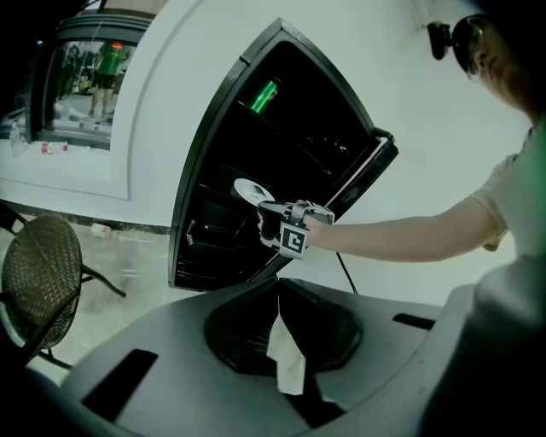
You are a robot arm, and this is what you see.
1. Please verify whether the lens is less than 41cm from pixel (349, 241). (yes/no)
Yes
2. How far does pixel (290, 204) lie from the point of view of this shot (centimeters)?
30.2
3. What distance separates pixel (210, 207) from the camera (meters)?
0.587
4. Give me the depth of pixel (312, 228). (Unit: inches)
9.6
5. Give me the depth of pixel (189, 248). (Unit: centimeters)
56.0
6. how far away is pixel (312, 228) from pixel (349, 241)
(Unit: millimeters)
73
